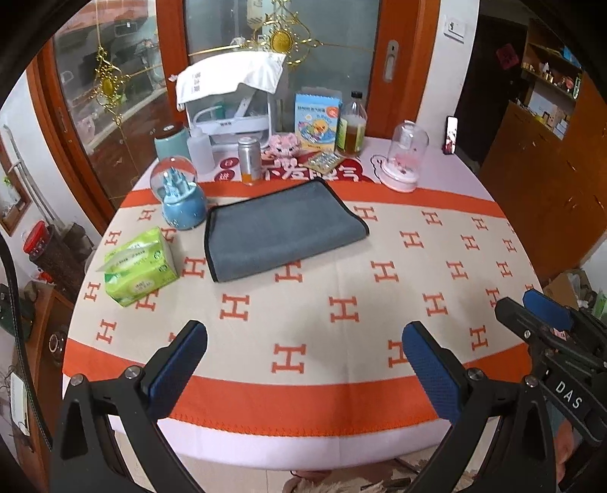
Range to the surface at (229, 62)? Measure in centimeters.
42.5

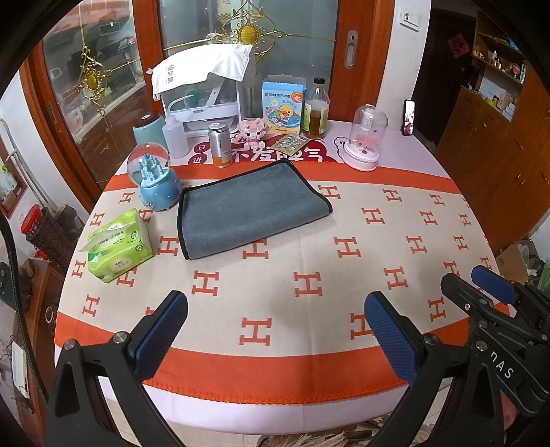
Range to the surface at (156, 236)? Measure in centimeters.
39.5

